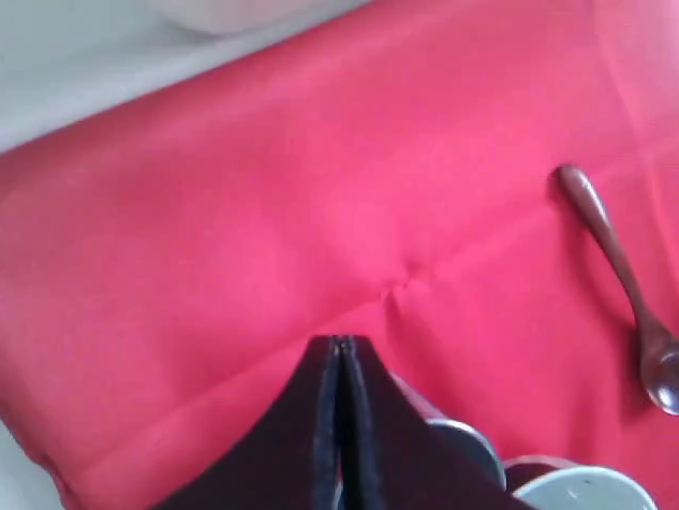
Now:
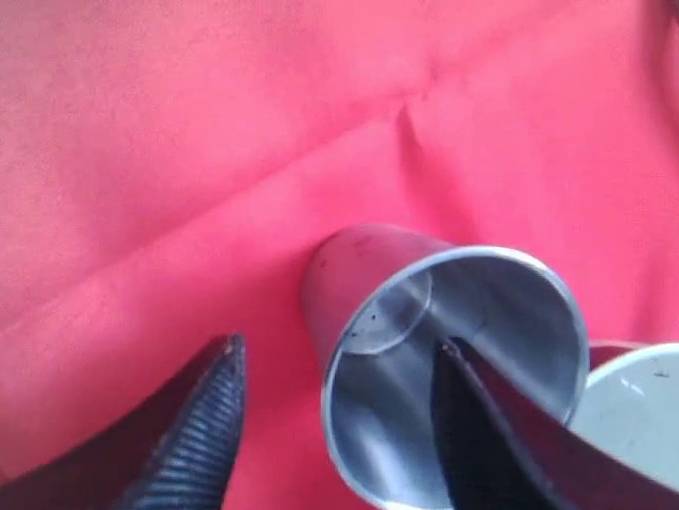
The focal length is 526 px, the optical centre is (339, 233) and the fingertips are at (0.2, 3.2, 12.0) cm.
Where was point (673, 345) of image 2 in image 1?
[601, 469]
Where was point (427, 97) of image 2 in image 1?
[407, 286]
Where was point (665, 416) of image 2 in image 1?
out of view
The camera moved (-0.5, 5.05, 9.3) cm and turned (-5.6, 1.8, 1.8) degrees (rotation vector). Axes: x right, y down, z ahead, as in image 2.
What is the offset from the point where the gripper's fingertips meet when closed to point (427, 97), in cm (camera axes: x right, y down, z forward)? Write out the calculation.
Match in image 1: (407, 286)
Lens distortion: small
Without the rotation = (407, 286) rotated by (5.6, -1.8, -1.8) degrees = (391, 232)
Parallax in y = 232 − 97 = 135 px
Pixels from centre = 232 − 233 = -1 px
Depth = (focal length × move down − pixels from centre × move ahead) ÷ parallax = (526 × 5.05 − (-1) × 9.3) ÷ 135 = (2656.3 − (-9.3)) ÷ 135 = 2665.6 ÷ 135 = 19.7 cm
Right of the camera = (x − centre x) × depth ÷ focal length = (427 − 339) × 19.7 ÷ 526 = 3.3 cm
Down from the camera = (y − centre y) × depth ÷ focal length = (97 − 233) × 19.7 ÷ 526 = -5.1 cm
Offset = (right, down, depth) − fingertips = (3.3, -5.1, 19.7) − (0.2, 3.2, 12.0) = (3.1, -8.3, 7.7) cm
Between the fingers? no
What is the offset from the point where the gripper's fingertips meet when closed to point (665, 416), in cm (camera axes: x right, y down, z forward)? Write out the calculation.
Match in image 1: out of view, so can't triangulate
Depth ≈ 24.6 cm
Right of the camera ≈ 15.1 cm
Down from the camera ≈ 8.4 cm
Offset = (right, down, depth) − fingertips = (15.1, 8.4, 24.6) − (0.2, 3.2, 12.0) = (14.9, 5.2, 12.6) cm
Between the fingers? no
